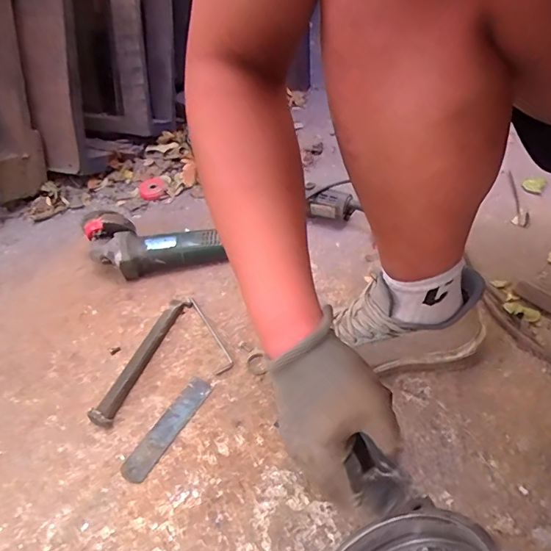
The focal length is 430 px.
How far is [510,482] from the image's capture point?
1.655 ft

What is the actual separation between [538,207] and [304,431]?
80.8 centimetres

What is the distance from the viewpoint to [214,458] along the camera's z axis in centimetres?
55.4

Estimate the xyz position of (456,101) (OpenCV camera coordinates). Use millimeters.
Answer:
(124, -119, 293)

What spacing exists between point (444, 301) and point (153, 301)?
1.635 ft

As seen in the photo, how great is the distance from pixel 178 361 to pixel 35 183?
750 millimetres

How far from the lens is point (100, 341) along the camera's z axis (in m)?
0.720

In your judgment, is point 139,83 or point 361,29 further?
point 139,83

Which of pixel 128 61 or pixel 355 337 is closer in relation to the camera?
pixel 355 337

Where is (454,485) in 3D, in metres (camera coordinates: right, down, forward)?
(0.210, 0.247, 0.504)

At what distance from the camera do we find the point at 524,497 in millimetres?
493

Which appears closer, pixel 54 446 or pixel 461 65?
pixel 461 65

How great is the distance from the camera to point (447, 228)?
409 millimetres

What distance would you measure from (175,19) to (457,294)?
104.5 centimetres

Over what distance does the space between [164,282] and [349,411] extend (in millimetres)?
577

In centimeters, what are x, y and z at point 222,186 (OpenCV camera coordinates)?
(-4.2, -7.0, 34.0)

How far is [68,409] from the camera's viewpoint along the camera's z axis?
0.630m

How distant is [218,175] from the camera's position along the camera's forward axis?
0.342 metres

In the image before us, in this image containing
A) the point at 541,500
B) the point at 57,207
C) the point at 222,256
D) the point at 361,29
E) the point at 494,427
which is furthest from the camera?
the point at 57,207

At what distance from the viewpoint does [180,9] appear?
1145mm

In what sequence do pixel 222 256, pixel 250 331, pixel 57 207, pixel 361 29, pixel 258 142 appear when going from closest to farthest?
pixel 361 29 → pixel 258 142 → pixel 250 331 → pixel 222 256 → pixel 57 207

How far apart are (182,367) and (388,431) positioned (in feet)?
1.339

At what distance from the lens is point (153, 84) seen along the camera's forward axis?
3.724 feet
